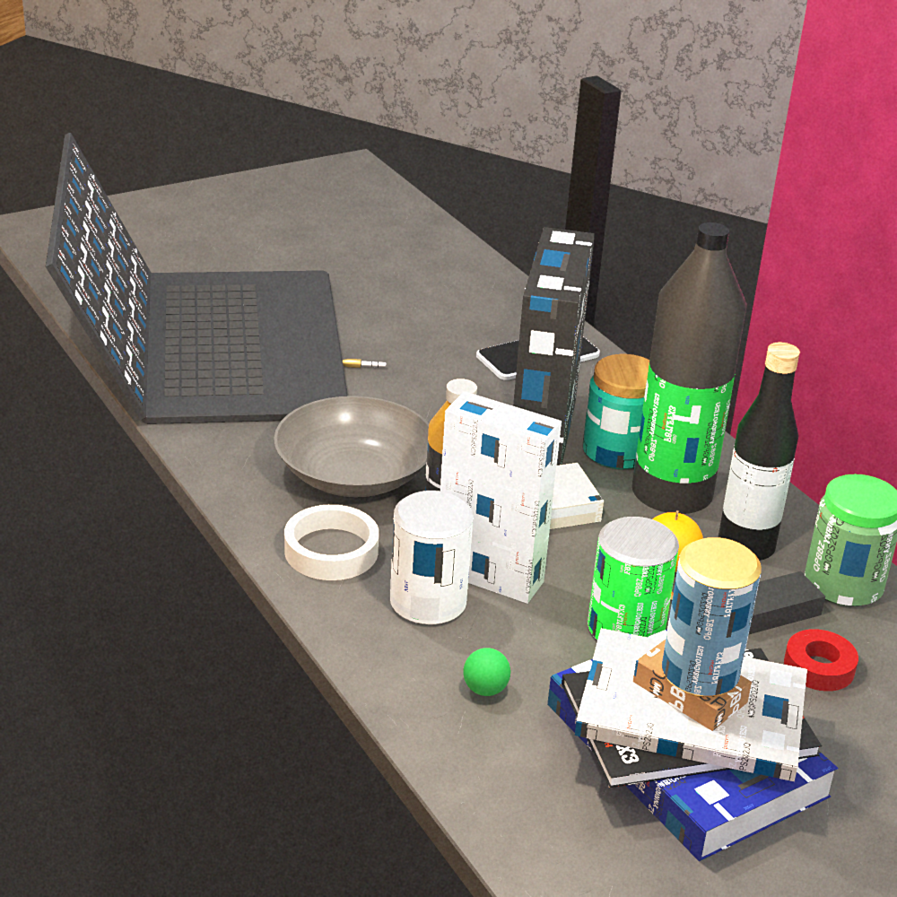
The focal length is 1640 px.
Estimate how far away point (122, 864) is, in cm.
235.4
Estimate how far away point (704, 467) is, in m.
1.712
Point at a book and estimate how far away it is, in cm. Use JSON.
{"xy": [674, 733], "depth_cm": 136.6}
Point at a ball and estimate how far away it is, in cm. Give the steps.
Pixel: (486, 672)
Endpoints: (486, 648), (486, 695)
Size in the image = 695 − 648 = 47 px
Actual size ≈ 4.2 cm
Distance from the camera = focal length × actual size / size in the image = 1640 × 4.2 / 47 = 146.6 cm
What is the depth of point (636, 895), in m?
1.300
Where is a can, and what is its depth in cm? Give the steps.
Pixel: (710, 616)
Endpoints: (698, 695), (724, 538)
Size in the image = √((724 − 698)² + (695 − 538)²) = 159 px
Actual size ≈ 13.4 cm
Distance from the camera = focal length × actual size / size in the image = 1640 × 13.4 / 159 = 138.2 cm
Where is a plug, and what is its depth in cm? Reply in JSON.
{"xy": [360, 363], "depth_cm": 194.5}
